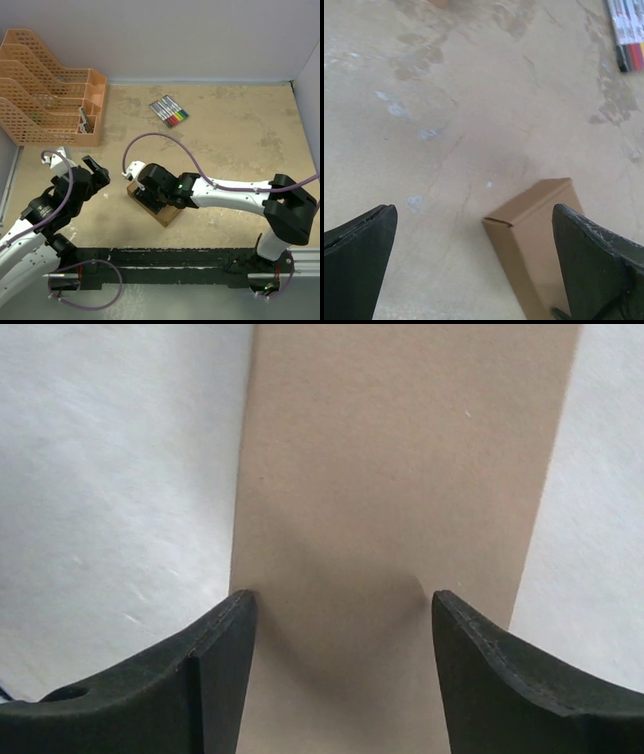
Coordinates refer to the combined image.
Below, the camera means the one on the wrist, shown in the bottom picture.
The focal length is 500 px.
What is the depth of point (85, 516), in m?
0.190
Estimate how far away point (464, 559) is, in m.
0.161
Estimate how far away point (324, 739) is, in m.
0.168
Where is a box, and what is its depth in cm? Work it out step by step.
Location: (402, 437)
Endpoints: (235, 517), (527, 548)
Apparent size = sqrt((527 - 235)^2 + (548 - 517)^2) = 294 px
Real size: about 9.4 cm
Depth = focal length * real size / apparent size = 500 * 9.4 / 294 = 16.0 cm
